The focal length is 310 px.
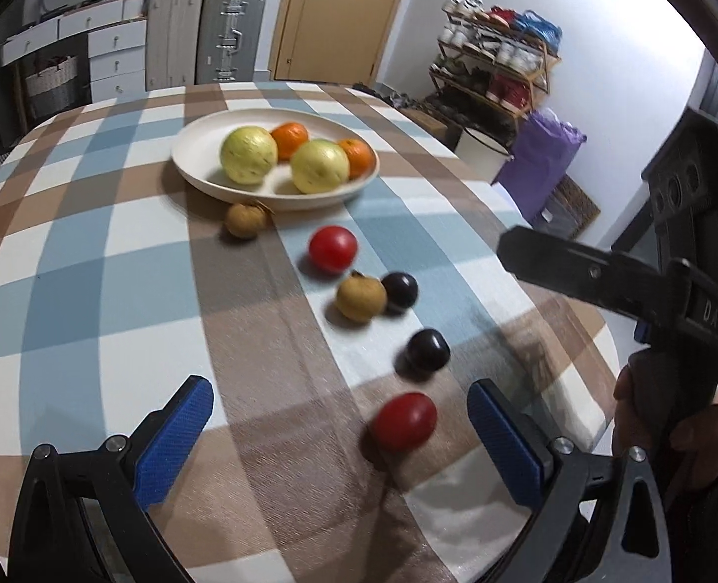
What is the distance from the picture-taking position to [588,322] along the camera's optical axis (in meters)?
0.318

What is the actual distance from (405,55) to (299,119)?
2657 mm

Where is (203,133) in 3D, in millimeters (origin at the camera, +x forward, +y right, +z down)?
(308, -190, -197)

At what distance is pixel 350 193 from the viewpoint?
27.6 centimetres

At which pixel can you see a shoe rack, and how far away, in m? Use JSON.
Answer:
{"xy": [498, 68], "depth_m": 1.299}

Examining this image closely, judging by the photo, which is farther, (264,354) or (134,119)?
(134,119)

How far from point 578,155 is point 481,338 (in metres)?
1.776

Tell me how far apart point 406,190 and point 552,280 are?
0.842ft

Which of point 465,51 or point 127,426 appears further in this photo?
point 465,51

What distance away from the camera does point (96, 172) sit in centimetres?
24.2

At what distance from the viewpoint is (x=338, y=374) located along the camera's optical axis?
7.50 inches

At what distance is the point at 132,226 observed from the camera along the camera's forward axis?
21.4 cm

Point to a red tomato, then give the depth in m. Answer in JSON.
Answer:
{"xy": [332, 248], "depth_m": 0.223}

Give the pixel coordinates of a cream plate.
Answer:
[189,165]

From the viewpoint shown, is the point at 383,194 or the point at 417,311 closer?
the point at 417,311

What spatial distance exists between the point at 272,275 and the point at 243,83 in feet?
1.848

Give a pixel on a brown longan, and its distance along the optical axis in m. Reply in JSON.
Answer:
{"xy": [247, 220], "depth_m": 0.224}

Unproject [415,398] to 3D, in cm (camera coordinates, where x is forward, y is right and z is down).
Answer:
(16.1, 3.2, 5.9)

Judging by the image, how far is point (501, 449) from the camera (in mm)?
82

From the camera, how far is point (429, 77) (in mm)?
2041

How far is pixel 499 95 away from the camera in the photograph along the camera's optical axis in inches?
54.36
